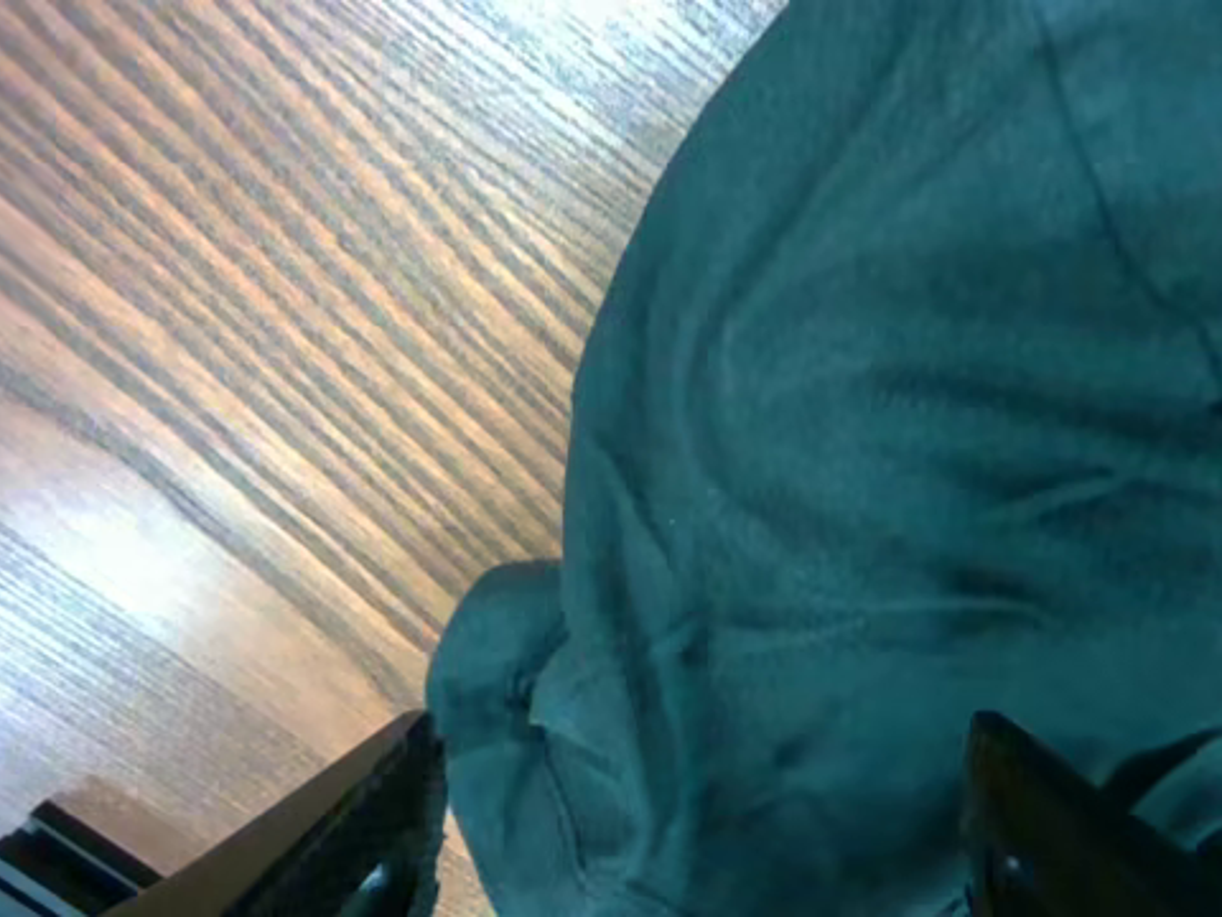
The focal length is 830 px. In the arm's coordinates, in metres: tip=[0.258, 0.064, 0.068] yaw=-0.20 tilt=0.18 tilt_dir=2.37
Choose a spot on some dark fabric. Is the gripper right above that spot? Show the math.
Dark fabric: pixel (1050, 411)
Spot straight below the gripper: (764, 494)
Offset right in the picture ~ 0.053 m
Offset up in the picture ~ 0.020 m
Picture right, in the arm's axes = (cos(yaw), sin(yaw)) = (cos(-0.20), sin(-0.20)) = (0.980, -0.199)
Picture up, in the arm's axes = (-sin(yaw), cos(yaw)) = (0.199, 0.980)
Move = offset right * picture right + offset up * picture up = 0.053 * (0.980, -0.199) + 0.020 * (0.199, 0.980) = (0.056, 0.009) m
Goal = tip + move = (0.258, 0.064) + (0.056, 0.009) = (0.314, 0.073) m
Length of the move = sqrt(0.056**2 + 0.009**2) = 0.057 m
Lined up (within 0.02 m)? 0.057 >= 0.02, so no
